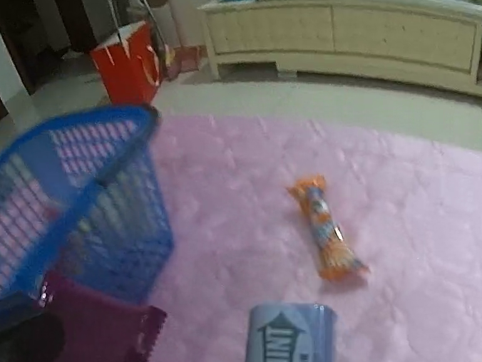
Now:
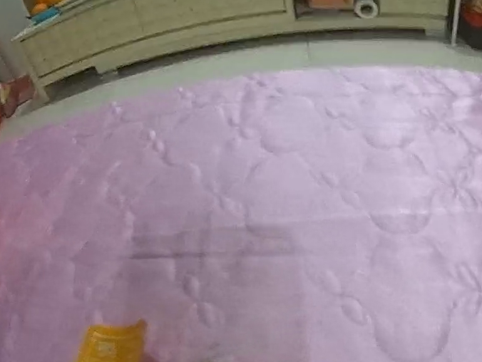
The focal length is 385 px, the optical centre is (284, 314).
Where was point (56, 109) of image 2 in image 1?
[225, 90]
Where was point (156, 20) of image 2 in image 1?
[349, 40]
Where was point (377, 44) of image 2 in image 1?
out of view
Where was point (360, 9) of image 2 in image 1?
out of view
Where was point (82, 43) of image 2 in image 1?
[270, 36]
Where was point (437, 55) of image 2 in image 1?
out of view
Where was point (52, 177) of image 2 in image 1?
[395, 188]
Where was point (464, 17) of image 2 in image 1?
out of view
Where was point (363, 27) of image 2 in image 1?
out of view
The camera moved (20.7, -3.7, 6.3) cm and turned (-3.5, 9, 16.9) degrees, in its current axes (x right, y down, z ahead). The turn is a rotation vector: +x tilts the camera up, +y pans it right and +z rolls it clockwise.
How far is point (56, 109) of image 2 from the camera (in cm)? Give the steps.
Same point in image 1: (225, 90)
Lens distortion: too large to triangulate
Estimated depth: about 117.6 cm
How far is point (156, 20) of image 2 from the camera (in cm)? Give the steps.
Same point in image 1: (349, 40)
Lens distortion: too large to triangulate
Estimated depth: about 101.8 cm
